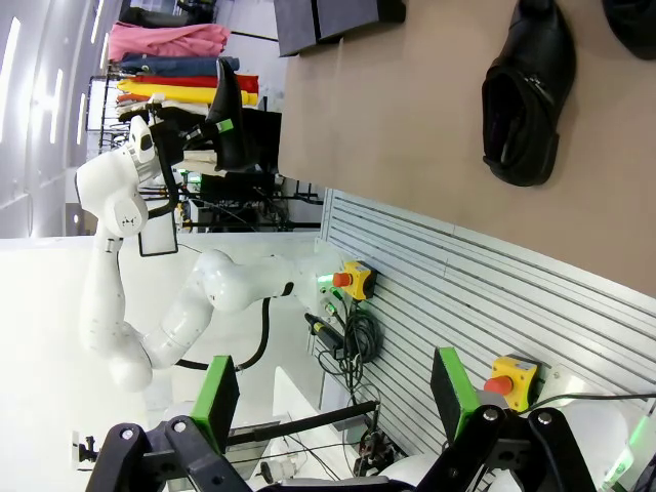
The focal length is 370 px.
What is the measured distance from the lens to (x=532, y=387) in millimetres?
546

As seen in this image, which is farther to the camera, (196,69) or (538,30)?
(196,69)

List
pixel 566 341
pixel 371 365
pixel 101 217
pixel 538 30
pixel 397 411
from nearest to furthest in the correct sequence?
pixel 538 30 → pixel 566 341 → pixel 101 217 → pixel 397 411 → pixel 371 365

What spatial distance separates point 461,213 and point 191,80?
178.8 centimetres

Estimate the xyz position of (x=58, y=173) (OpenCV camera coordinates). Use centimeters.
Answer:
(-288.7, -85.2, 316.8)

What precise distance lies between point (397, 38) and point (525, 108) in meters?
0.357

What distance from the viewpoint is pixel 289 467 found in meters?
1.152

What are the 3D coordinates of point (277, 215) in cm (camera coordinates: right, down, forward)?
(-49.4, -35.7, 347.6)

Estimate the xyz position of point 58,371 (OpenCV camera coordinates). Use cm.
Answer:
(-97.1, 42.3, 103.7)

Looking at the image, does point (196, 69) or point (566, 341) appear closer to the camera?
point (566, 341)

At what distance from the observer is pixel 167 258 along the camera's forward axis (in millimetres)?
1146

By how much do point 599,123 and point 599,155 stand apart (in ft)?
0.126

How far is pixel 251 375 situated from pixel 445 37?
52.20 inches

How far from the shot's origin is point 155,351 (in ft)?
2.769

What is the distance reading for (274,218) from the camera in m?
3.589

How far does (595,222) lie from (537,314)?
0.250m

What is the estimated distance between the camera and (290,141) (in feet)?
3.399

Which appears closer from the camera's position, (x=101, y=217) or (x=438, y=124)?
(x=438, y=124)

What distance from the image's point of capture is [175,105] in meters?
1.761

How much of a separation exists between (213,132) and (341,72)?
0.322m

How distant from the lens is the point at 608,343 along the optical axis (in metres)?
0.440

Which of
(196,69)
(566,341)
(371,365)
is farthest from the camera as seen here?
(196,69)

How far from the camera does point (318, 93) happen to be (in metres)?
0.886
